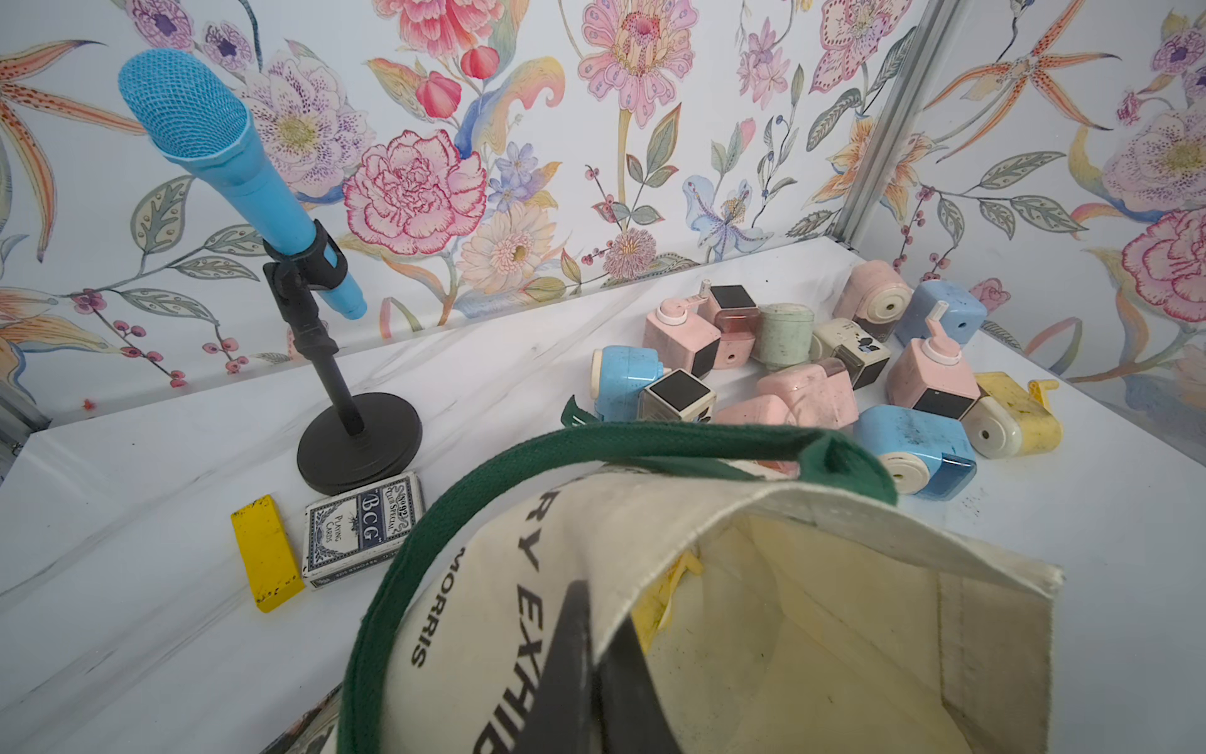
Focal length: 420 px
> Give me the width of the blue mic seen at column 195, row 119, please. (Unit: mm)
Approximately 41 mm.
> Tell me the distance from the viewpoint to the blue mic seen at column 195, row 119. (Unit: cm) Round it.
Approximately 22 cm.
